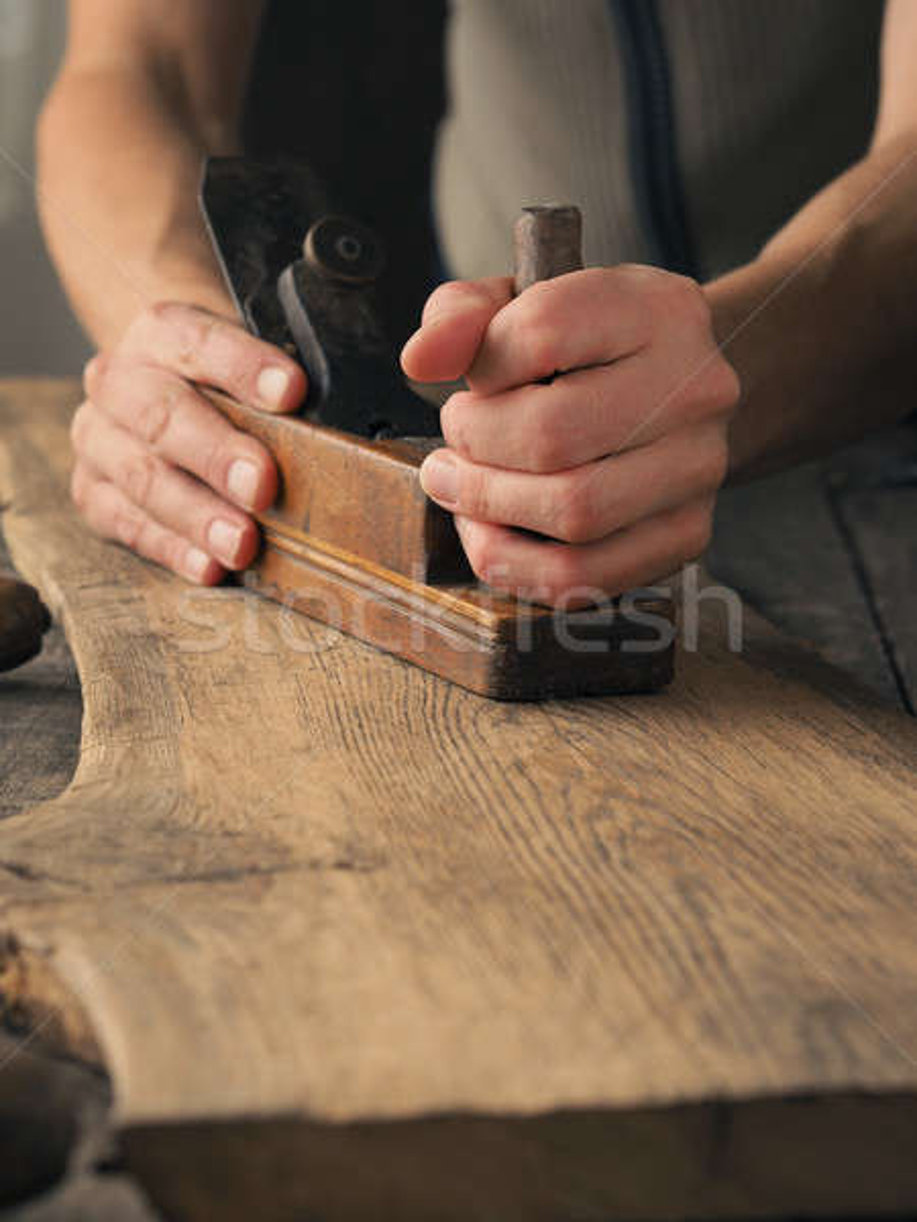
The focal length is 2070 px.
Which is more close to camera, the surface at (x=697, y=58) or the surface at (x=557, y=243)? -> The surface at (x=557, y=243)
Is the separation between the wooden hand plane seen at (x=378, y=457) and the camera under 1.1 meters? -> Yes
Looking at this photo, what's the depth of the surface at (x=168, y=679)? -> 0.568 meters
What distance is there between the wooden hand plane seen at (x=378, y=457) and the surface at (x=785, y=43)? -> 0.340 meters
What is the distance between the camera and the surface at (x=785, y=43)? -> 0.823 meters
